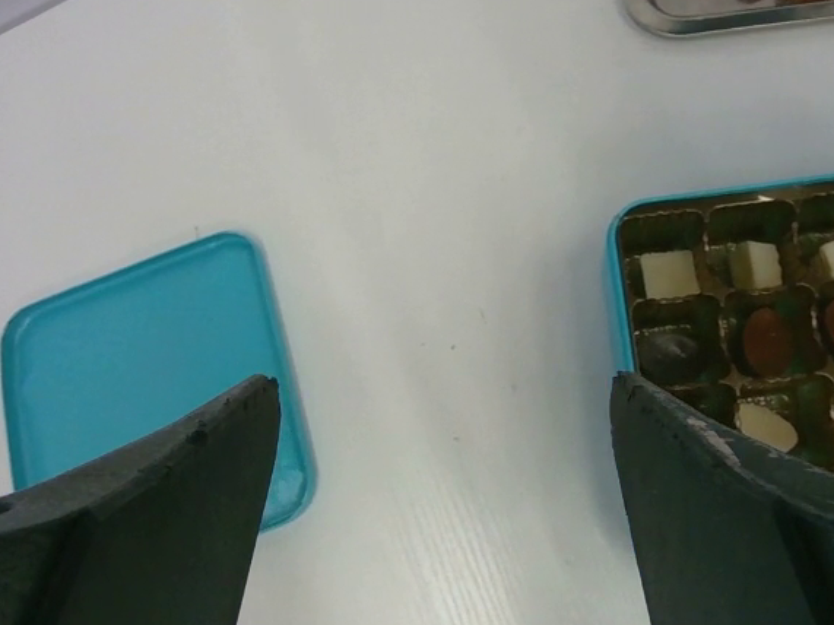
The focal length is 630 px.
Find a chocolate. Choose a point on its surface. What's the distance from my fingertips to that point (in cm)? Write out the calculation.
Where the fingertips would meet: pixel (442, 386), depth ~ 14.9 cm
Chocolate: pixel (766, 330), depth ~ 31.4 cm
Forward = object depth - fingertip depth = 31.4 - 14.9 = 16.5 cm
Right of the fingertips ~ 16.0 cm
Down from the fingertips ~ -0.7 cm
Total distance = sqrt(forward**2 + right**2 + down**2) = sqrt(16.5**2 + 16.0**2 + (-0.7)**2) = 23.0 cm
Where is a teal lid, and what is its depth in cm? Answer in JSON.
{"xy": [129, 348], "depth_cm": 40.2}
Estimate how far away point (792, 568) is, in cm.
6.9
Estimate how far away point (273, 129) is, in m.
0.425
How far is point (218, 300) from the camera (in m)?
0.399
